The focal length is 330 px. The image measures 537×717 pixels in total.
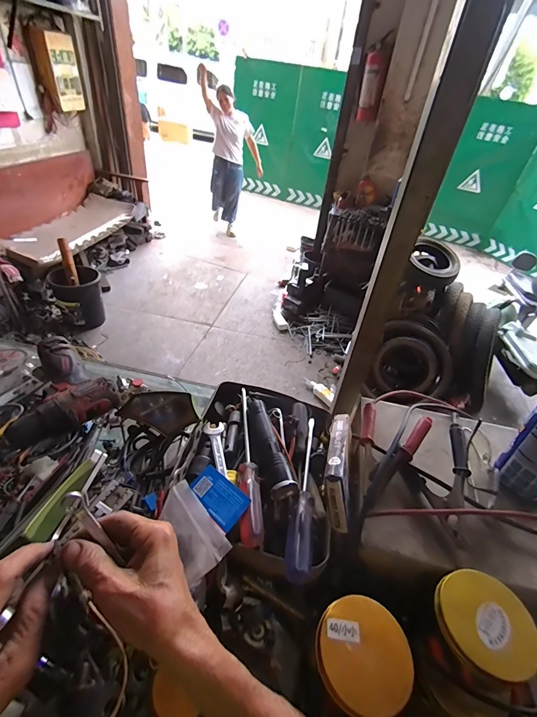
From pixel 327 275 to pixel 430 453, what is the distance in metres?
2.485

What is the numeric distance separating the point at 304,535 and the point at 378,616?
96 millimetres

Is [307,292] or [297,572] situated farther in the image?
[307,292]

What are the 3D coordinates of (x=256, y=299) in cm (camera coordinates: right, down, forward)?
(-10.2, -51.3, 289.5)

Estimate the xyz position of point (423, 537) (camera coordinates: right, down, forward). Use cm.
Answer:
(17.3, 20.0, 36.9)

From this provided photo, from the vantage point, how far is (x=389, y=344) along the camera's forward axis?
2.175 metres

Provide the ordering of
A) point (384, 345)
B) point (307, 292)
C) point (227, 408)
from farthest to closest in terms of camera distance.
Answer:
1. point (307, 292)
2. point (384, 345)
3. point (227, 408)

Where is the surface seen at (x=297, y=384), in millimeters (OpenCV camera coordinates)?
(193, 171, 2204)

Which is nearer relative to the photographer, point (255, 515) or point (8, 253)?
point (255, 515)

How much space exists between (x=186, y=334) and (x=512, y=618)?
2352mm

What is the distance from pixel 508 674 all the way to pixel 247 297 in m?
2.768

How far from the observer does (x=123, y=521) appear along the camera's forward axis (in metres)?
0.282

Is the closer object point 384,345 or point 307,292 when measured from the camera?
point 384,345

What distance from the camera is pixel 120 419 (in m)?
0.524

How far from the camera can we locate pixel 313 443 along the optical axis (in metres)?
0.497

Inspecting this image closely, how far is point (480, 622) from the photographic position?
0.300 m

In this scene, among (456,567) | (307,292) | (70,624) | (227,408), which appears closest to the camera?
(70,624)

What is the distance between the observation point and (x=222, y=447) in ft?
1.521

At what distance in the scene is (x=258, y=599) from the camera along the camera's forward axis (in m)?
0.358

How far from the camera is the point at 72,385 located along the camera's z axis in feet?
1.636

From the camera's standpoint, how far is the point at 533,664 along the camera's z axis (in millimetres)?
276

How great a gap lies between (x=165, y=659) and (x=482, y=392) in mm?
2439

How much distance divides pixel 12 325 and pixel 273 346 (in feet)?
5.569
